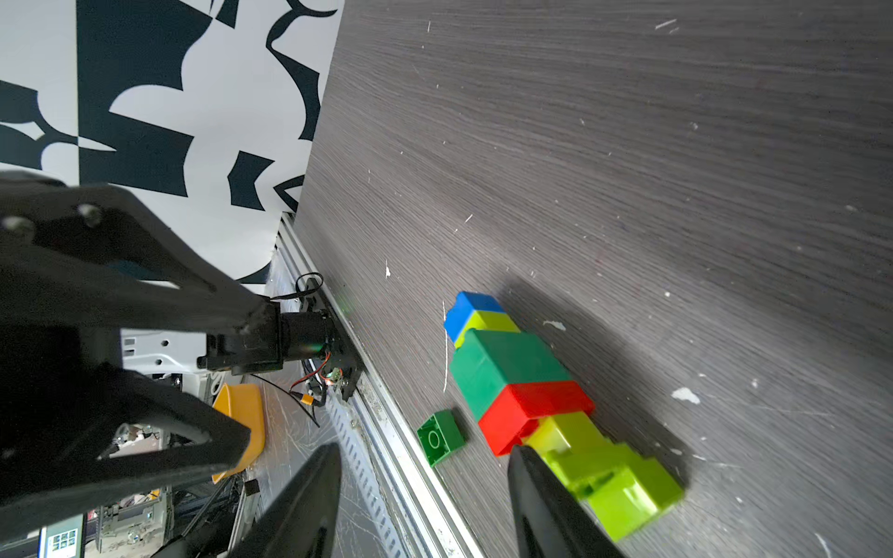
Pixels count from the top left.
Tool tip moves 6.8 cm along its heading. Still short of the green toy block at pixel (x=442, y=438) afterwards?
yep
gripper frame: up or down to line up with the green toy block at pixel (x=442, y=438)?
down
